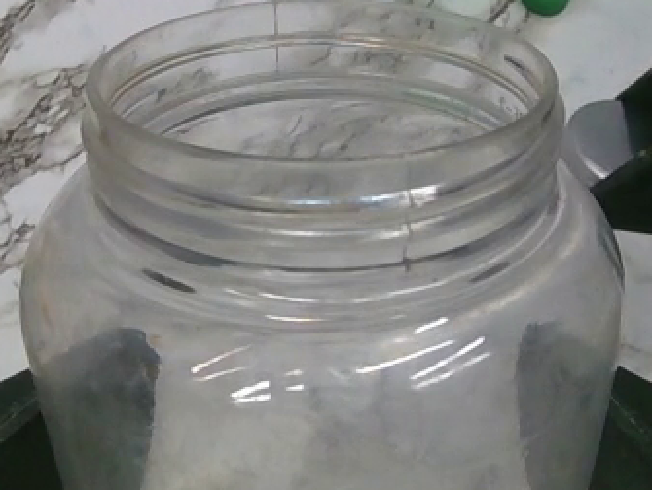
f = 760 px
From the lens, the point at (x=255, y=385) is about 6.5 centimeters away.
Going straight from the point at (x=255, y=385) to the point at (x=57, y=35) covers 41.1 centimeters.
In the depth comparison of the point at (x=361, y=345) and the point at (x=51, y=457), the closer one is the point at (x=361, y=345).
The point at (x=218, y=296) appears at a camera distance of 6.6 centimeters.
